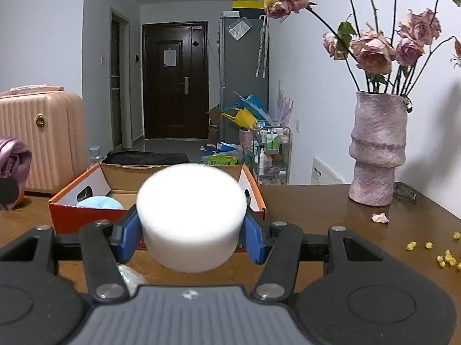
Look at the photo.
Checking the box at pixel (73, 208) against the white round foam sponge at pixel (191, 212), the one with less depth is the white round foam sponge.
From the box at pixel (73, 208) to the white round foam sponge at pixel (191, 212) it is 31.7 centimeters.
The real-world width of the white round foam sponge at pixel (191, 212) is close to 5.0 centimeters.
